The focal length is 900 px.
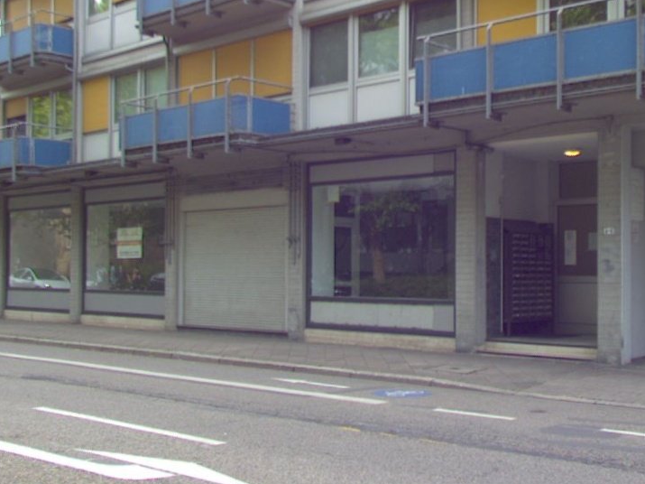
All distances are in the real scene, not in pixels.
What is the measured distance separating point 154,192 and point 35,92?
5.94 metres

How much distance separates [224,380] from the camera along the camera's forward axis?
42.5 ft

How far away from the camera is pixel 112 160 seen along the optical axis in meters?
20.2

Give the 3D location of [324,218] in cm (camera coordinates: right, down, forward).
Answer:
(5, -44, 1761)

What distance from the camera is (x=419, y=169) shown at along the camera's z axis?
15.4 meters

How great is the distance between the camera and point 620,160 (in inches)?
500

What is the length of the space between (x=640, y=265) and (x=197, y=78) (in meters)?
10.6

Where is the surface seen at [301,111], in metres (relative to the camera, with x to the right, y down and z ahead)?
(-0.38, -2.44, 17.39)

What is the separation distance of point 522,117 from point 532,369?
3.56m

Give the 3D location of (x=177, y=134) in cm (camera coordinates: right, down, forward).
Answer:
(-281, -203, 1780)

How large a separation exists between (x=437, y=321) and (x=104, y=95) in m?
11.4

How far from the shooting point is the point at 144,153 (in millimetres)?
18559

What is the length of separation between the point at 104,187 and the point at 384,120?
8891 millimetres

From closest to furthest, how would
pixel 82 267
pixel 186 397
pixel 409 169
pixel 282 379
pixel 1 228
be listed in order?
1. pixel 186 397
2. pixel 282 379
3. pixel 409 169
4. pixel 82 267
5. pixel 1 228

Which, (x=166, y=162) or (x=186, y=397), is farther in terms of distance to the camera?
(x=166, y=162)

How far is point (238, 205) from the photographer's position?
61.3ft

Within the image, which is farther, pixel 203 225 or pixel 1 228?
pixel 1 228

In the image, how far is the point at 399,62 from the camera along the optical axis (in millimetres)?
15729

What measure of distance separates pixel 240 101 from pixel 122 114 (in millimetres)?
3603

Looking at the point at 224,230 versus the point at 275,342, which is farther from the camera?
the point at 224,230

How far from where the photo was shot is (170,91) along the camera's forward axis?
20301 mm

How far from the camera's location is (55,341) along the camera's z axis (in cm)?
1975

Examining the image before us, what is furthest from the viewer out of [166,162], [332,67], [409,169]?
[166,162]
